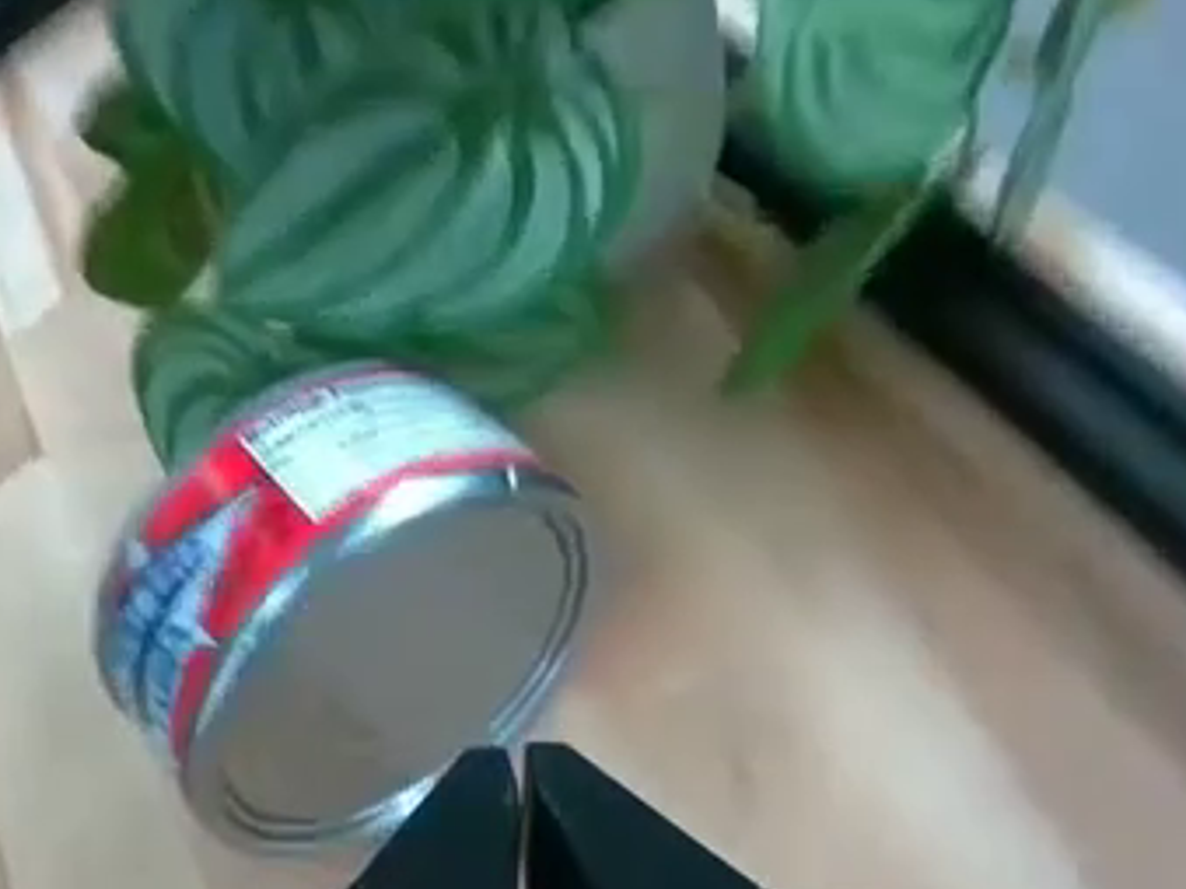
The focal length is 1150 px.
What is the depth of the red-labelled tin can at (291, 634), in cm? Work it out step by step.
Real size ≈ 7.1 cm
Edges: (154, 733), (535, 460)
Size in the image = √((535 − 154)² + (733 − 460)²) = 469 px
Depth = focal length × real size / size in the image = 1150 × 7.1 / 469 = 17.4 cm
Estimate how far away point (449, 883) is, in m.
0.08
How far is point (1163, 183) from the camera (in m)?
0.25
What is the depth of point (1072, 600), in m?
0.20
